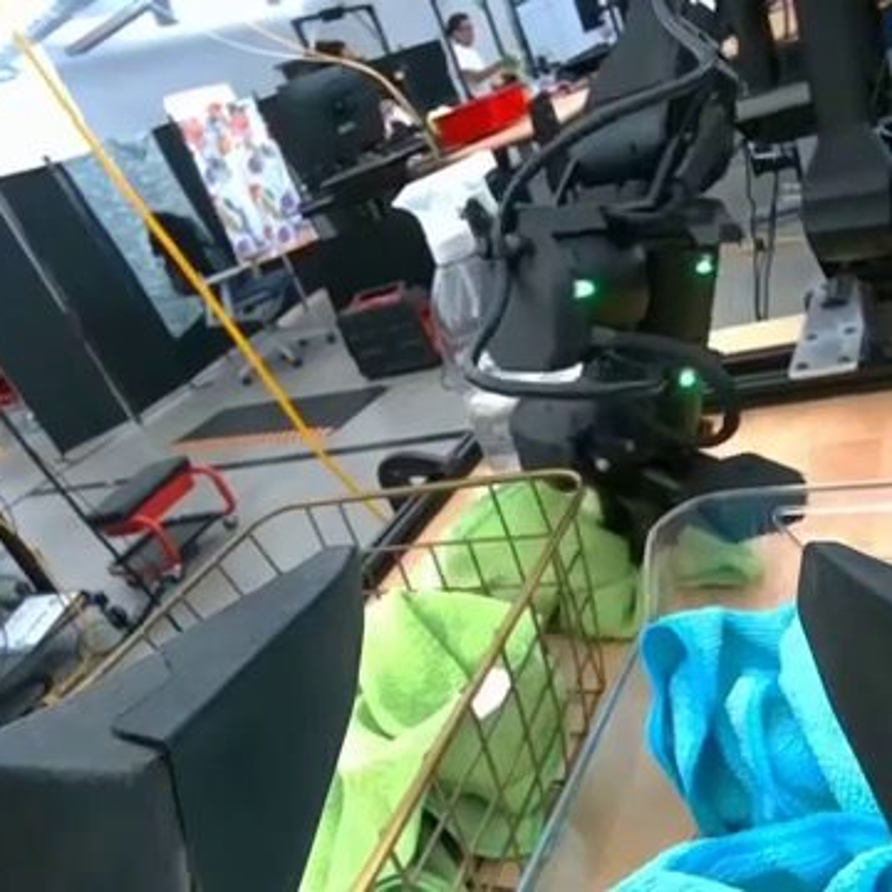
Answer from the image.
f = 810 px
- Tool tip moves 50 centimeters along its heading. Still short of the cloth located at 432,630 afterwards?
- No
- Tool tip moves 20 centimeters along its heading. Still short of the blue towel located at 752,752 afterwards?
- No
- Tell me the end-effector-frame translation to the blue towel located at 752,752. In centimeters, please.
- Right: 7.3 centimeters, down: 13.4 centimeters, forward: 12.6 centimeters
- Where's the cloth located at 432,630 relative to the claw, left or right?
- Left
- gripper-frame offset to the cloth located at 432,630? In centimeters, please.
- Left: 4.9 centimeters, down: 16.8 centimeters, forward: 25.6 centimeters
